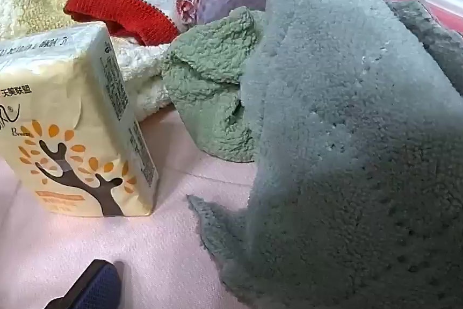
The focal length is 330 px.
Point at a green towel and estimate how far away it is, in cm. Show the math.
Pixel: (204, 63)
Edges: (205, 151), (215, 21)
Apparent span = √((215 - 205)² + (151 - 21)²) = 130 px
True span ≈ 5.7 cm
Depth = focal length · true span / apparent span = 330 · 5.7 / 130 = 14.5 cm
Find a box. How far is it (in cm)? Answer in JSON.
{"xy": [49, 97], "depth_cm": 7.8}
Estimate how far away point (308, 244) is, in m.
0.08
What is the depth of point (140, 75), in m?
0.14
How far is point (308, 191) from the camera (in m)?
0.08
